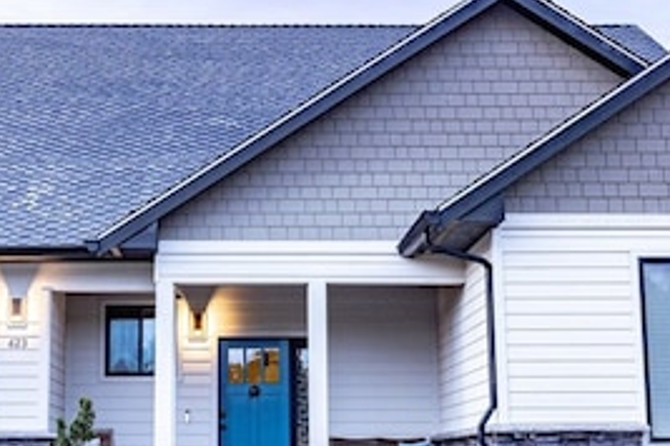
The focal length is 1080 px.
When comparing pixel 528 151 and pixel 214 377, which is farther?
pixel 214 377

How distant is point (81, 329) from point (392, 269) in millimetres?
3871

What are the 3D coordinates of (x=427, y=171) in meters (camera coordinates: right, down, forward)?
(0.94, -0.52, 11.25)

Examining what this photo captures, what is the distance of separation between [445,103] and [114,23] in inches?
273

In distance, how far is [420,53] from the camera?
37.0ft

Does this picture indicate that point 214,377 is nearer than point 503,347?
No

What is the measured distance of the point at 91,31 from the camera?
52.9ft

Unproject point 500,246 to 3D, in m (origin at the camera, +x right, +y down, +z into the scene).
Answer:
(1.47, 0.22, 9.86)

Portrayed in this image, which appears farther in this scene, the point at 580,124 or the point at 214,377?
the point at 214,377

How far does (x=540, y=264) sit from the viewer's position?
9.87 m

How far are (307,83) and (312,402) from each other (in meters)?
5.47

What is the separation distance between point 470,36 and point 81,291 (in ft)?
16.2

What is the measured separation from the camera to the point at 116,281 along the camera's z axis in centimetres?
1133

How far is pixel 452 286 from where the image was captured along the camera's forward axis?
38.1 ft

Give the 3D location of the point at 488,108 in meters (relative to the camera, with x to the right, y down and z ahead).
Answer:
(1.56, -1.18, 11.44)

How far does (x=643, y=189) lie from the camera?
10129mm

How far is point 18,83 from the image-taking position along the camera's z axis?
14.5 m

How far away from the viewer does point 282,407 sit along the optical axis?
41.4 ft

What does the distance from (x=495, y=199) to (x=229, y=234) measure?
8.99 ft

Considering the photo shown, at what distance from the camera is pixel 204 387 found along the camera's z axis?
40.5 feet

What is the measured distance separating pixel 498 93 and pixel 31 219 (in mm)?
5102
